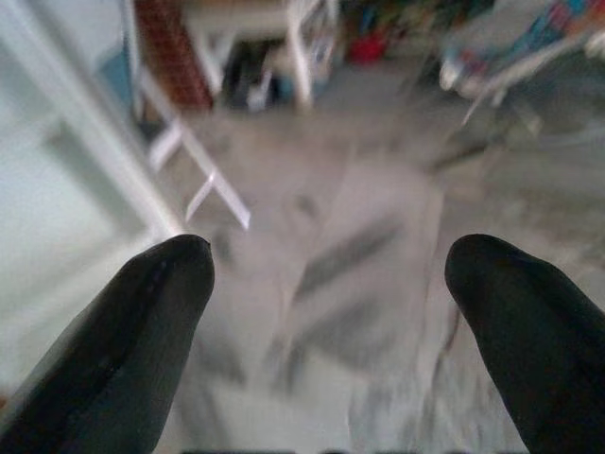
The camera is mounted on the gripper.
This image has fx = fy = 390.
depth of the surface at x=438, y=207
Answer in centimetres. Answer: About 104.9 centimetres
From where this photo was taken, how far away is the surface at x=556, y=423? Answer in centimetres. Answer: About 6.7 centimetres
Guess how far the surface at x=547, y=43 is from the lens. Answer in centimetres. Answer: About 116.8 centimetres
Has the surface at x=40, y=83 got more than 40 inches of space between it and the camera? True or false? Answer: False
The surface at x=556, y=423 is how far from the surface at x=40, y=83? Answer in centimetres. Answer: About 55.5 centimetres
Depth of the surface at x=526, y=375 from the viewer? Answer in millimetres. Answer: About 74 millimetres
